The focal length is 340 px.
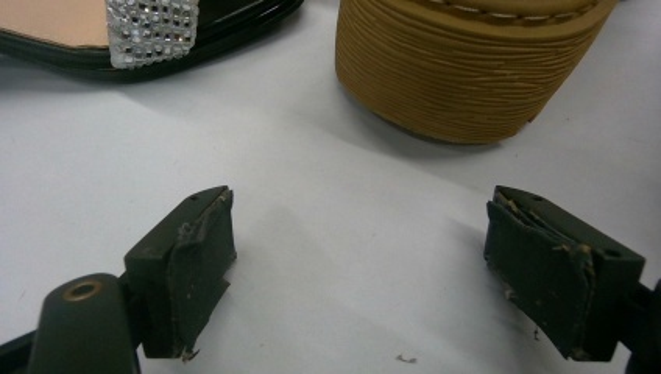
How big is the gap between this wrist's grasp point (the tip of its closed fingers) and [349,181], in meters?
0.010

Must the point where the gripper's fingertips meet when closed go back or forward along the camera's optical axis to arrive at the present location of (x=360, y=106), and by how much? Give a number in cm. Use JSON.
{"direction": "forward", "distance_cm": 2.5}

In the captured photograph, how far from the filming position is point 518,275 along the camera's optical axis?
0.076 m

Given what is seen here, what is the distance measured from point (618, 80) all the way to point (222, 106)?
0.169 metres

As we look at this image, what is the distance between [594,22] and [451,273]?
3.13 inches

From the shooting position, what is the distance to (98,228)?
0.108m

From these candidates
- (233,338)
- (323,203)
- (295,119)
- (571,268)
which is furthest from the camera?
(295,119)

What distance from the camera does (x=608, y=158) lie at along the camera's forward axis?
12.2cm

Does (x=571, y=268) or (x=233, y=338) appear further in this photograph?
(x=233, y=338)

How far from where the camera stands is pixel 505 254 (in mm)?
79

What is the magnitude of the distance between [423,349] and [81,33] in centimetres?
20.9

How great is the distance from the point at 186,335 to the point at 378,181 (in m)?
0.075

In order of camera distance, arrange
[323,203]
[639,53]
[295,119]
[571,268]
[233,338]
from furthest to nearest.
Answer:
1. [639,53]
2. [295,119]
3. [323,203]
4. [233,338]
5. [571,268]

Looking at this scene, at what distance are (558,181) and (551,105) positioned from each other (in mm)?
39

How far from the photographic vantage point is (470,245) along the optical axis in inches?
4.08

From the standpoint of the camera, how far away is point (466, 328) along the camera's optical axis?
0.090 m

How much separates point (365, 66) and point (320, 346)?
86mm

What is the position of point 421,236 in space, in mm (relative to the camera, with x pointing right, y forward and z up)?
(29, 106, -15)

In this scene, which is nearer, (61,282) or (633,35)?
(61,282)

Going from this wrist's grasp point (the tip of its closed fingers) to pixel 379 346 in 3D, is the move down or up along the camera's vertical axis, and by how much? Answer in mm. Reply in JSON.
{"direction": "down", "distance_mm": 35}

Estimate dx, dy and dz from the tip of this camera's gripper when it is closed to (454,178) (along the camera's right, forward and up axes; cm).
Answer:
(3.4, 0.5, 0.9)

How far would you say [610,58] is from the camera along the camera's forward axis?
0.153 m

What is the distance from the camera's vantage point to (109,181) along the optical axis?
4.66 inches

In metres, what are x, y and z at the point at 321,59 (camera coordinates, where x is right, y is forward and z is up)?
(-0.004, 0.154, 0.058)

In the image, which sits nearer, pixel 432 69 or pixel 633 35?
pixel 432 69

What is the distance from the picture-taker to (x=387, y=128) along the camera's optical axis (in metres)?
0.130

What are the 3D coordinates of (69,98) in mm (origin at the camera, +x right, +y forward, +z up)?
(-110, 142, 37)
